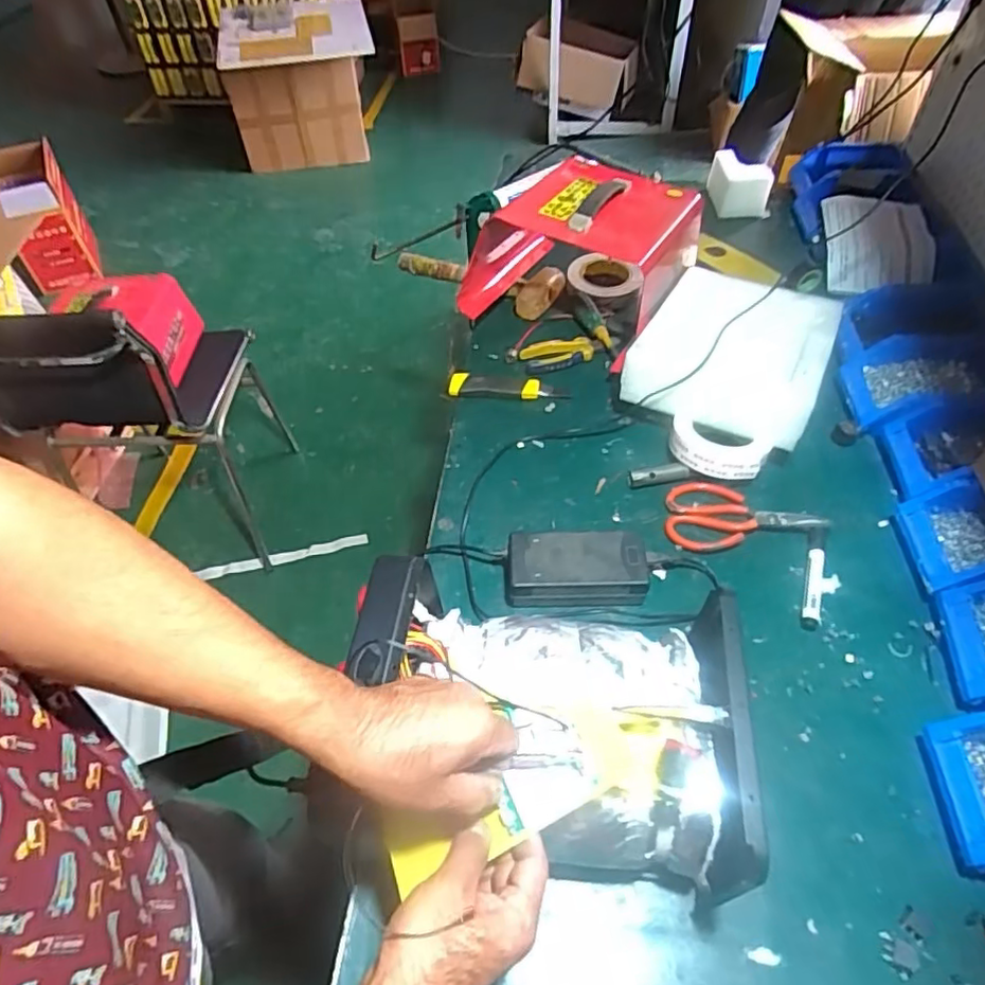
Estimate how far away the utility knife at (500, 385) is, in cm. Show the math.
Edge pixels: (446, 390), (566, 394)
Real size parallel to the image plane ~ 17.0 cm
Size in pixels = sqrt((566 - 446)**2 + (394 - 390)**2) = 120 px
Focal length ~ 650 px
Depth = focal length * real size / size in pixels = 650 * 17.0 / 120 = 92.1 cm
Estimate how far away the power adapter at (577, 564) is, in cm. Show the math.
Edge pixels: (504, 570), (650, 568)
Real size parallel to the image plane ~ 16.0 cm
Size in pixels = sqrt((650 - 504)**2 + (570 - 568)**2) = 146 px
Depth = focal length * real size / size in pixels = 650 * 16.0 / 146 = 71.2 cm
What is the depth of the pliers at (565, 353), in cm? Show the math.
Edge pixels: (516, 360), (614, 352)
Real size parallel to the image plane ~ 14.6 cm
Size in pixels = sqrt((614 - 516)**2 + (360 - 352)**2) = 98 px
Depth = focal length * real size / size in pixels = 650 * 14.6 / 98 = 96.8 cm
